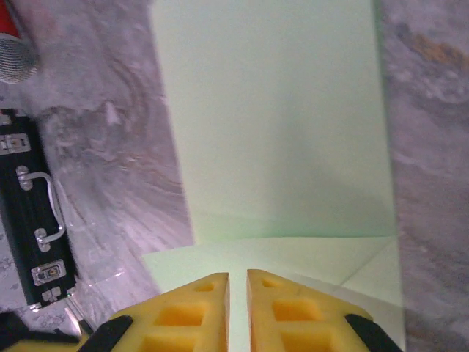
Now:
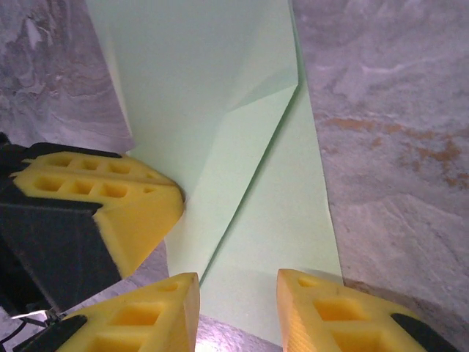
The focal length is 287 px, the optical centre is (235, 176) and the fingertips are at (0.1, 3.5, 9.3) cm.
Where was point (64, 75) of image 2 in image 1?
[138, 161]
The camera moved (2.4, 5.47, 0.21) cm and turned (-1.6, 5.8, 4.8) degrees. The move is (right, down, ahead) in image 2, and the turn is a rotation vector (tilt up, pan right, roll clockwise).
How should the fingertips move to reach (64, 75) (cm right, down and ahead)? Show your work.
Match in image 1: (138, 161)
Lens distortion: small
Without the rotation = (138, 161) rotated by (1.6, -5.8, -4.8) degrees = (103, 162)
Disparity in y = 162 - 75 = 87 px
Pixels from centre = 162 - 176 = -14 px
Depth = (focal length * move down - pixels from centre * move ahead) / disparity = (287 * 5.47 - (-14) * 0.21) / 87 = (1569.89 - (-2.94)) / 87 = 1572.83 / 87 = 18.1 cm
Right of the camera = (x - centre x) * depth / focal length = (64 - 235) * 18.1 / 287 = -10.8 cm
Down from the camera = (y - centre y) * depth / focal length = (75 - 176) * 18.1 / 287 = -6.4 cm
From the fingertips = (right, down, depth) - fingertips = (-10.8, -6.4, 18.1) - (0.1, 3.5, 9.3) = (-10.9, -9.9, 8.8) cm
Is that point where the fingertips would close? no
